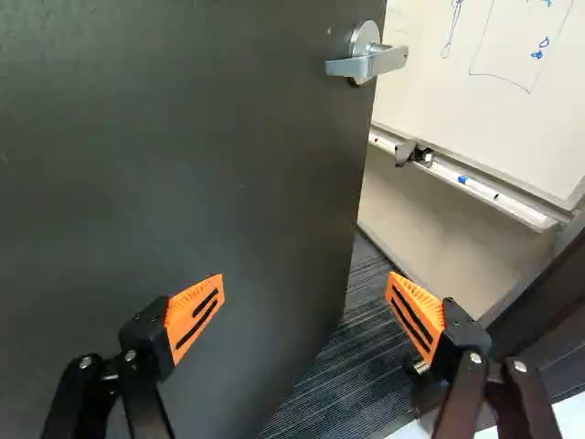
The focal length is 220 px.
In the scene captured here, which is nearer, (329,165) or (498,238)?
(329,165)

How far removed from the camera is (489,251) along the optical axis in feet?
2.557

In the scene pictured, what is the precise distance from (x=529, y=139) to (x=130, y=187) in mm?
817

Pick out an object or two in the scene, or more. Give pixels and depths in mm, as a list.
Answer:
- lever handle (366, 61): 270 mm
- whiteboard (483, 82): 569 mm

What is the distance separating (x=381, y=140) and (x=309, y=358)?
3.171 feet

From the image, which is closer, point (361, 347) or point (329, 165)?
point (329, 165)

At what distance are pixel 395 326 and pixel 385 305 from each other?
11.2cm

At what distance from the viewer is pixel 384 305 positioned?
112.6cm

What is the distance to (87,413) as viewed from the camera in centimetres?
8.3

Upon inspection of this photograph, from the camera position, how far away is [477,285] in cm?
86.3

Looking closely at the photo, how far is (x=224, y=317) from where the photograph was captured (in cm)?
36.1

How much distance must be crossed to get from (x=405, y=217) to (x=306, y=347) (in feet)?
2.612

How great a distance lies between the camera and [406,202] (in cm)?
109.7

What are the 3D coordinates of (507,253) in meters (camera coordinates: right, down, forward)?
(0.709, 0.081, 0.727)

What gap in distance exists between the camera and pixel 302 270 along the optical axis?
1.677 ft

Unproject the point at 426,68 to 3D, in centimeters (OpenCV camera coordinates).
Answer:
(41.4, -52.9, 69.9)

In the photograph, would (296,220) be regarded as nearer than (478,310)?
Yes

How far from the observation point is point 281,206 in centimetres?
36.0
